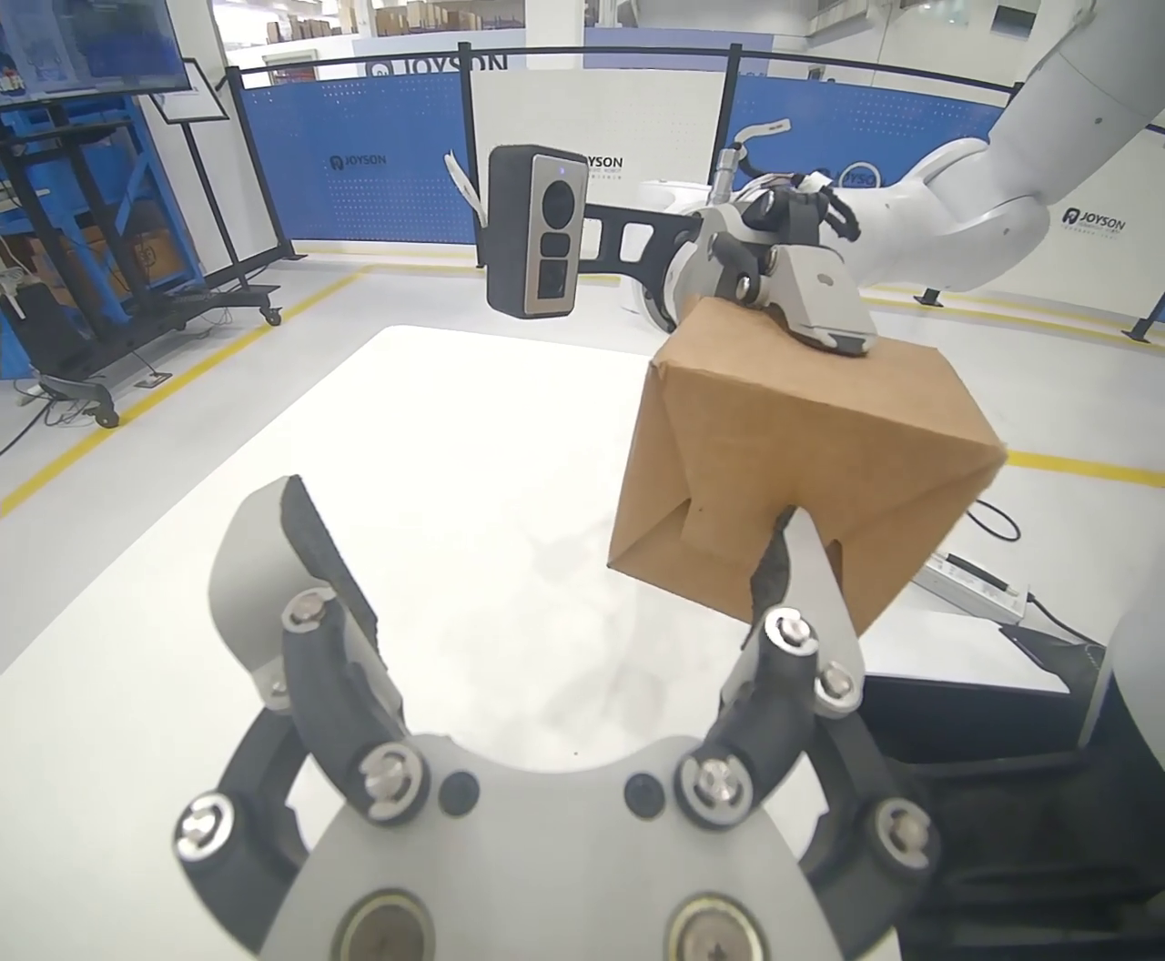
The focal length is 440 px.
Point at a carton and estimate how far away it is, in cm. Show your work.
Position in the image: (803, 429)
Edge pixels: (634, 437), (964, 511)
Apparent size = sqrt((964 - 634)**2 + (511 - 437)**2) = 338 px
True size ~ 8.1 cm
Distance = focal length * true size / apparent size = 440 * 8.1 / 338 = 10.5 cm
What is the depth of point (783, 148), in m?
2.246
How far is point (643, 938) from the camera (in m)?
0.046
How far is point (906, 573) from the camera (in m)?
0.110
